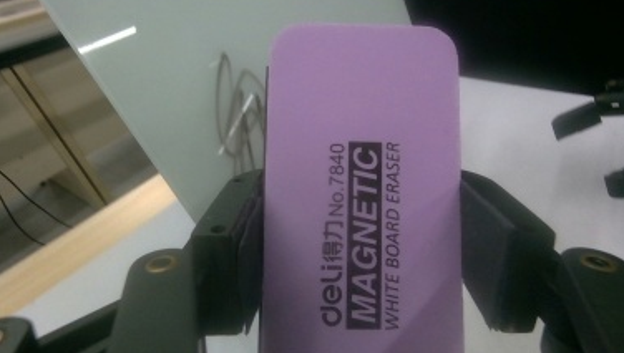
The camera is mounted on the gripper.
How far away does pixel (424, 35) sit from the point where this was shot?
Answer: The z-distance from the camera to pixel (424, 35) is 8 centimeters.
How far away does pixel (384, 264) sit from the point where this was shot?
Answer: The z-distance from the camera to pixel (384, 264) is 8 centimeters.
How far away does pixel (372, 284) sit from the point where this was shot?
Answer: The z-distance from the camera to pixel (372, 284) is 8 centimeters.
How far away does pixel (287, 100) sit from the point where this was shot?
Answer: The z-distance from the camera to pixel (287, 100) is 8 centimeters.
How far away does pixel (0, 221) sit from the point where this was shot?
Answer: The z-distance from the camera to pixel (0, 221) is 141 centimeters.
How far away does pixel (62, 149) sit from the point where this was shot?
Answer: The z-distance from the camera to pixel (62, 149) is 129 centimeters.
